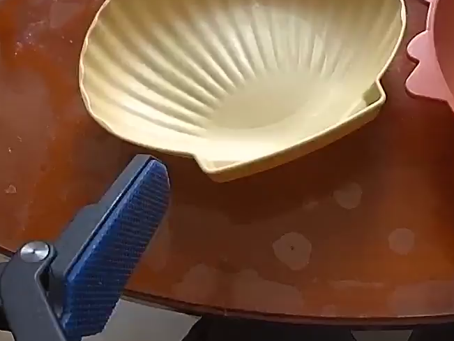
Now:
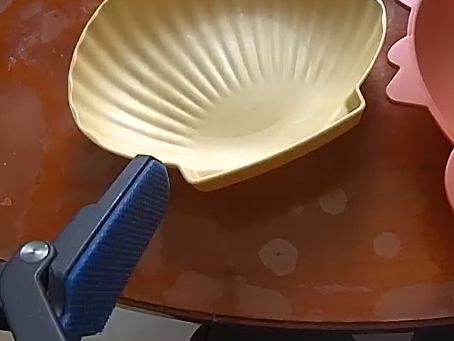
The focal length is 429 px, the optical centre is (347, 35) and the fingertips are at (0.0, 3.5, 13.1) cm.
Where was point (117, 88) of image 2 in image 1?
[129, 76]
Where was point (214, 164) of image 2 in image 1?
[229, 155]
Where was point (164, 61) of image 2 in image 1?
[177, 49]
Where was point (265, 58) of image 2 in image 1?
[281, 49]
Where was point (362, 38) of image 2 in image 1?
[380, 32]
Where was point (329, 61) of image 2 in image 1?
[346, 54]
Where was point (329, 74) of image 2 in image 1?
[346, 67]
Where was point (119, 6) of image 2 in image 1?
out of view
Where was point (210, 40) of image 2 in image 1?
[225, 30]
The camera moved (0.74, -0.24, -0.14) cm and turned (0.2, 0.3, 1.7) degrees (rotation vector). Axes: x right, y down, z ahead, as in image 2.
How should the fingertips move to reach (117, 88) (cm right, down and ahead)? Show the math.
In image 1: (129, 76)
Lens distortion: too large to triangulate
Depth by eye ≈ 18.2 cm
Right of the camera ≈ -10.9 cm
Down from the camera ≈ 2.5 cm
From the fingertips = (right, down, depth) − fingertips = (-10.9, 2.5, 18.2) − (0.0, 3.5, 13.1) = (-10.9, -1.0, 5.1) cm
Between the fingers? no
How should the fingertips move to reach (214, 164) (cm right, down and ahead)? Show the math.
In image 1: (229, 155)
Lens distortion: too large to triangulate
Depth by eye ≈ 16.1 cm
Right of the camera ≈ -5.3 cm
Down from the camera ≈ 5.2 cm
From the fingertips = (right, down, depth) − fingertips = (-5.3, 5.2, 16.1) − (0.0, 3.5, 13.1) = (-5.3, 1.7, 3.0) cm
Between the fingers? no
